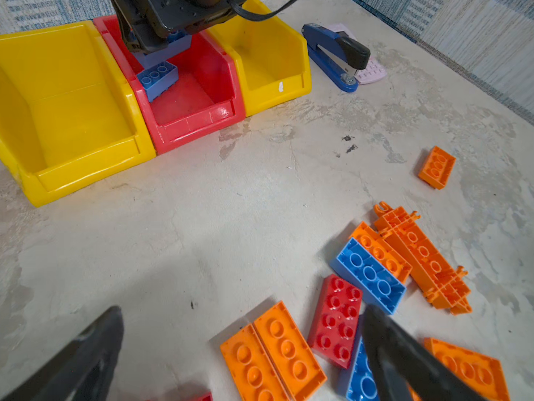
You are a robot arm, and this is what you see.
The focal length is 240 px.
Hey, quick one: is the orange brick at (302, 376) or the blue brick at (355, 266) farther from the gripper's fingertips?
blue brick
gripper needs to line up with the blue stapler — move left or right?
right
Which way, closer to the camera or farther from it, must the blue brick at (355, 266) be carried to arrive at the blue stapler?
farther
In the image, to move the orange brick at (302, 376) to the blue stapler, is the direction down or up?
up
